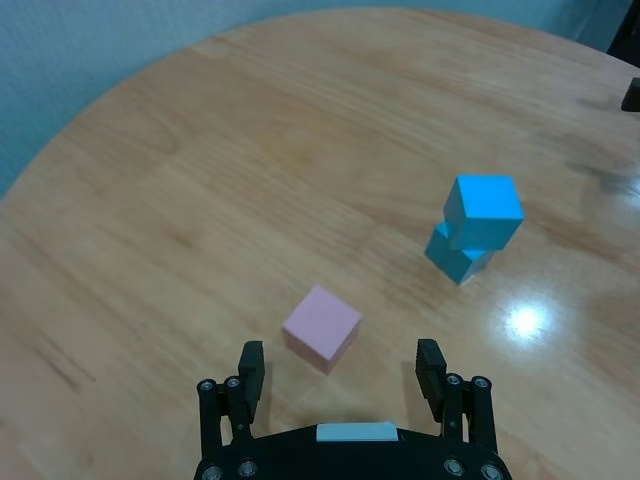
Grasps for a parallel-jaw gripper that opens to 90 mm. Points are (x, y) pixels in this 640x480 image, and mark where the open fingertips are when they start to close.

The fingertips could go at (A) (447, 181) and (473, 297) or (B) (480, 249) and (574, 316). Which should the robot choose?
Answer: A

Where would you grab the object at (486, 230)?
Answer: [[420, 210], [520, 258]]

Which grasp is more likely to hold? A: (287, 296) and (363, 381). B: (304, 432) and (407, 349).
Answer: A

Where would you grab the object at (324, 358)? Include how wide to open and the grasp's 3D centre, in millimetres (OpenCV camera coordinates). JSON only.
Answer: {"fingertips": [[285, 310], [362, 364]], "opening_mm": 53, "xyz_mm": [4, 52, 220]}

